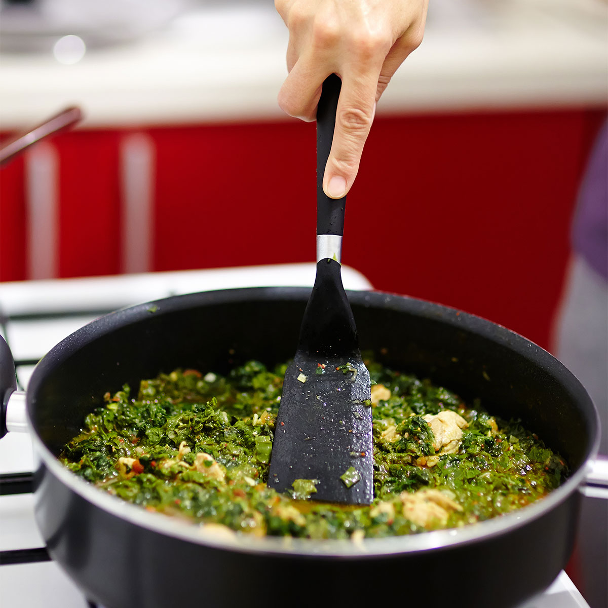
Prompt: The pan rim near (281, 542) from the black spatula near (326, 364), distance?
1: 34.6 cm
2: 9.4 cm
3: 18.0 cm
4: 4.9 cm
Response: 3

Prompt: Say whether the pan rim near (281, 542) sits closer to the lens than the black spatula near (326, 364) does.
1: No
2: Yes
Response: 2

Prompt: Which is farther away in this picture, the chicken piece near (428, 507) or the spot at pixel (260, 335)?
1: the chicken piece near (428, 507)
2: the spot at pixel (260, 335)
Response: 2

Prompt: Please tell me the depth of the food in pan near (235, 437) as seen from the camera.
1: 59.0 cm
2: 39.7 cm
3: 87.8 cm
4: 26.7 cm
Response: 1

